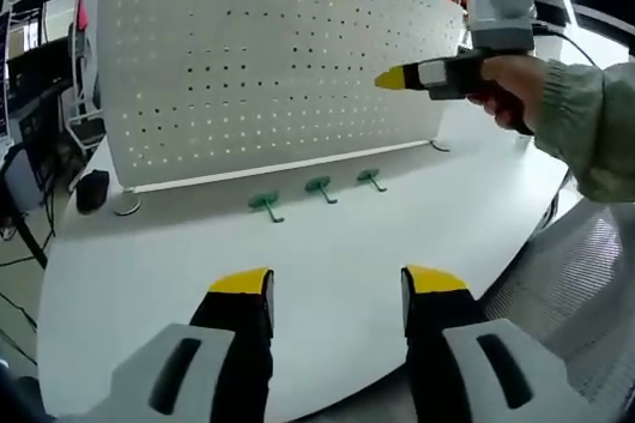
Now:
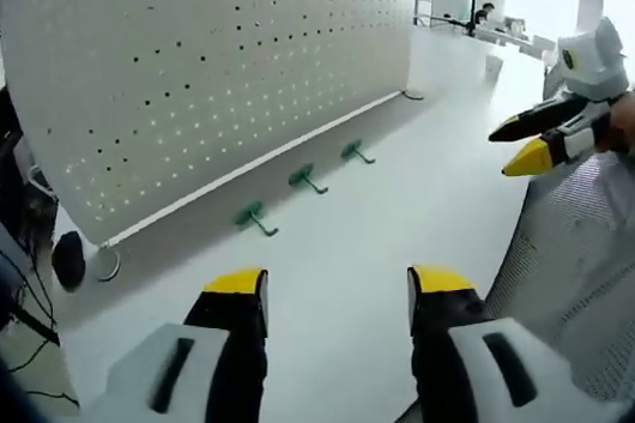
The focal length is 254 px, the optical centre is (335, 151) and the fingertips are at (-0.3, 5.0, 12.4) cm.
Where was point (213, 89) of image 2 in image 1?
[259, 93]
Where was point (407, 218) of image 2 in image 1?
[402, 241]
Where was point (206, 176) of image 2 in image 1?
[237, 164]
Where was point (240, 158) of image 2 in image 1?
[269, 158]
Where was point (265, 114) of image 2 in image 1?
[301, 127]
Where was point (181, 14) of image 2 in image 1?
[245, 26]
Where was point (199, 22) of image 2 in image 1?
[259, 35]
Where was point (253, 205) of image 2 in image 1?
[270, 195]
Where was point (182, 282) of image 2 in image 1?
[189, 238]
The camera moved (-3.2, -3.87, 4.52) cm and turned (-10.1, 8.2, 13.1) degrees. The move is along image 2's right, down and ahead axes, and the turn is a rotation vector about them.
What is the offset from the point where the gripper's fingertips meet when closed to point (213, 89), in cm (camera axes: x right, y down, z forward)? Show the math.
In image 1: (259, 93)
Lens distortion: too large to triangulate
Estimated depth ≈ 27.7 cm
Right of the camera ≈ -14.7 cm
Down from the camera ≈ -7.6 cm
Offset = (right, down, depth) − fingertips = (-14.7, -7.6, 27.7) − (-0.3, 5.0, 12.4) = (-14.4, -12.6, 15.3) cm
Between the fingers? no
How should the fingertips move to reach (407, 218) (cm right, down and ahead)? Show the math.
In image 1: (402, 241)
Lens distortion: small
Without the rotation = (402, 241) rotated by (10.1, -8.2, -13.1) degrees = (375, 179)
Shift in y = 179 − 218 = -39 px
Pixels from centre = 179 − 151 = 28 px
Depth = (focal length × move down − pixels from centre × move ahead) ÷ shift = (254 × (-3.87) − 28 × 4.52) ÷ (-39) = (-982.98 − 126.56) ÷ (-39) = -1109.54 ÷ (-39) = 28.4 cm
Right of the camera ≈ 8.6 cm
Down from the camera ≈ 7.9 cm
Offset = (right, down, depth) − fingertips = (8.6, 7.9, 28.4) − (-0.3, 5.0, 12.4) = (8.9, 2.9, 16.0) cm
Between the fingers? no
